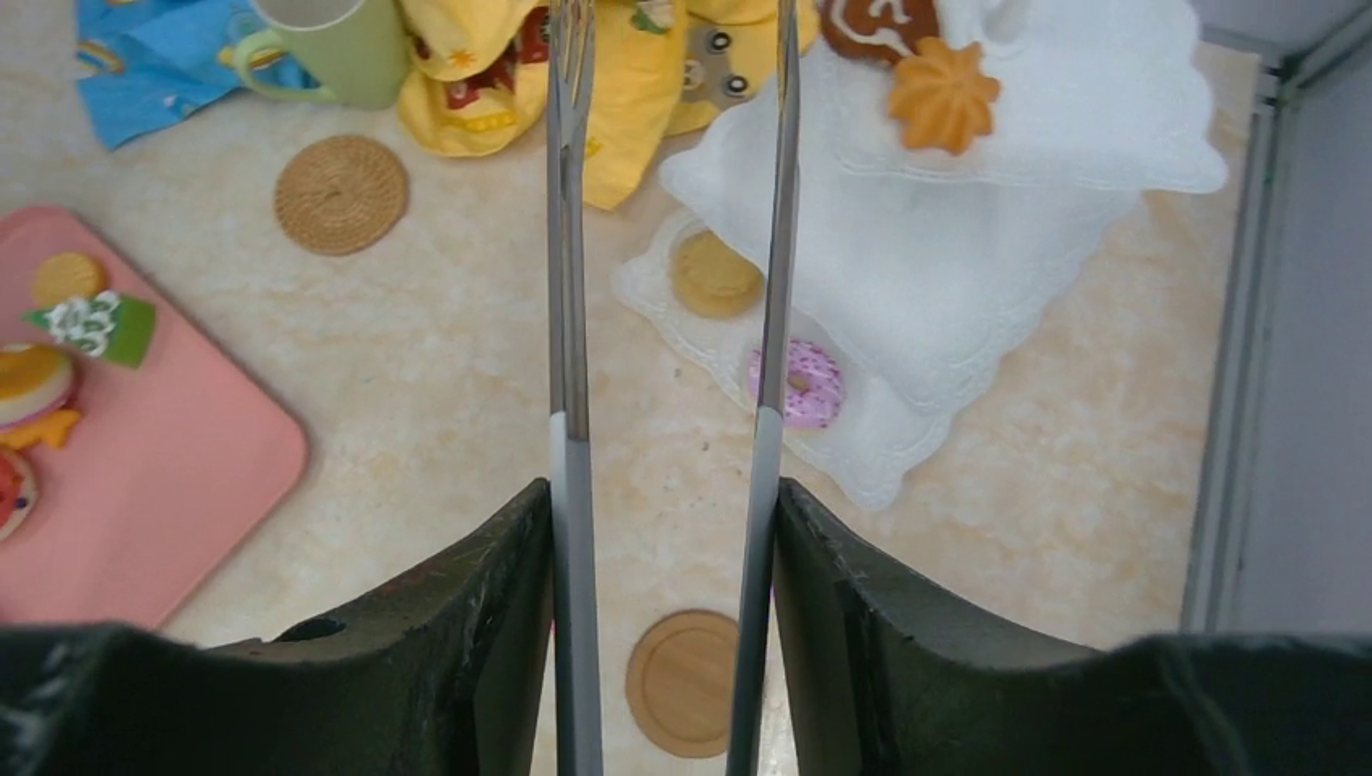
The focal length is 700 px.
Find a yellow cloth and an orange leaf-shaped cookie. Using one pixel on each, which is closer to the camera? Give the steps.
Yellow cloth: at (473, 97), depth ≈ 53.4 cm
Orange leaf-shaped cookie: at (940, 101), depth ≈ 24.7 cm
Comparison: 24.7 < 53.4
Closer to the camera: orange leaf-shaped cookie
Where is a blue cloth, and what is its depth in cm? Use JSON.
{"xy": [154, 44], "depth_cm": 47.9}
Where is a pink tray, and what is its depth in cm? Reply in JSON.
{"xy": [178, 464], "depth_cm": 48.2}
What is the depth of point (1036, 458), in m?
0.493
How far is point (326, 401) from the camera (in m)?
0.496
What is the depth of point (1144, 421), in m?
0.499
